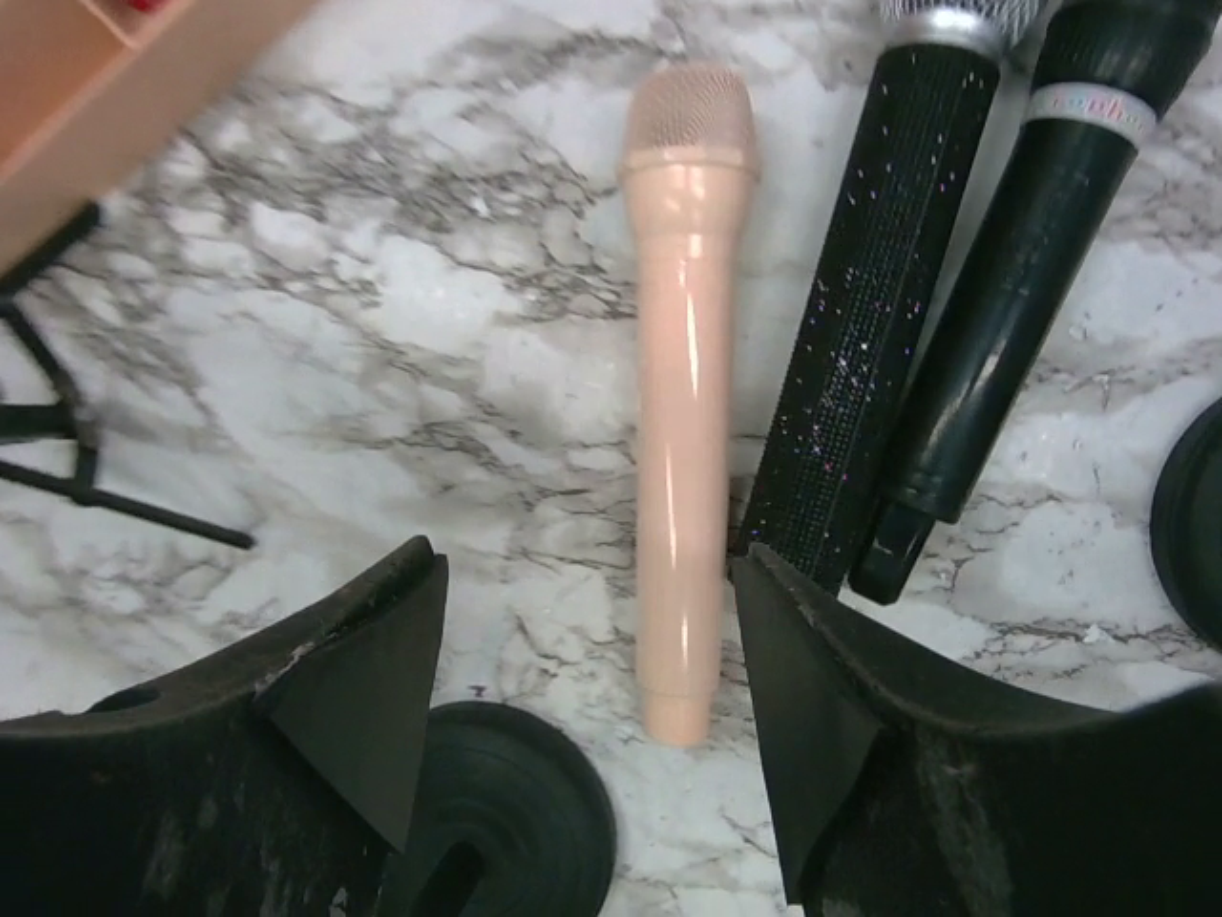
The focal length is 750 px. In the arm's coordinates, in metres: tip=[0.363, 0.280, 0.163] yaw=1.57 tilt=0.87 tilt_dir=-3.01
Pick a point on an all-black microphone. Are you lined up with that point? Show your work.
All-black microphone: pixel (1117, 58)
Going straight down, the gripper lands at: (653, 517)
Error right in the picture ~ 0.143 m
Error up in the picture ~ 0.139 m
Picture right, in the arm's axes = (cos(yaw), sin(yaw)) = (cos(1.57), sin(1.57)) = (0.001, 1.000)
Picture up, in the arm's axes = (-sin(yaw), cos(yaw)) = (-1.000, 0.001)
Move = error right * picture right + error up * picture up = 0.143 * (0.001, 1.000) + 0.139 * (-1.000, 0.001) = (-0.139, 0.143) m
Goal = tip + move = (0.363, 0.280) + (-0.139, 0.143) = (0.224, 0.423) m
Distance to move = sqrt((-0.139)**2 + 0.143**2) = 0.199 m
Lined up (within 0.02 m)? 0.199 >= 0.02, so no
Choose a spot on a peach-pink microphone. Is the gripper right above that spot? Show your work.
Peach-pink microphone: pixel (690, 170)
Going straight down, the gripper lands at: (653, 517)
Error right in the picture ~ 0.016 m
Error up in the picture ~ 0.111 m
Picture right, in the arm's axes = (cos(yaw), sin(yaw)) = (cos(1.57), sin(1.57)) = (0.001, 1.000)
Picture up, in the arm's axes = (-sin(yaw), cos(yaw)) = (-1.000, 0.001)
Move = error right * picture right + error up * picture up = 0.016 * (0.001, 1.000) + 0.111 * (-1.000, 0.001) = (-0.111, 0.016) m
Goal = tip + move = (0.363, 0.280) + (-0.111, 0.016) = (0.252, 0.296) m
Distance to move = sqrt((-0.111)**2 + 0.016**2) = 0.112 m
Lined up (within 0.02 m)? 0.112 >= 0.02, so no
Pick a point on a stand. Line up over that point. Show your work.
Stand: pixel (65, 419)
Going straight down, the gripper lands at: (653, 517)
Error right in the picture ~ -0.244 m
Error up in the picture ~ 0.040 m
Picture right, in the arm's axes = (cos(yaw), sin(yaw)) = (cos(1.57), sin(1.57)) = (0.001, 1.000)
Picture up, in the arm's axes = (-sin(yaw), cos(yaw)) = (-1.000, 0.001)
Move = error right * picture right + error up * picture up = -0.244 * (0.001, 1.000) + 0.040 * (-1.000, 0.001) = (-0.040, -0.244) m
Goal = tip + move = (0.363, 0.280) + (-0.040, -0.244) = (0.323, 0.036) m
Distance to move = sqrt((-0.040)**2 + (-0.244)**2) = 0.247 m
Lined up already (within 0.02 m)? 0.247 >= 0.02, so no
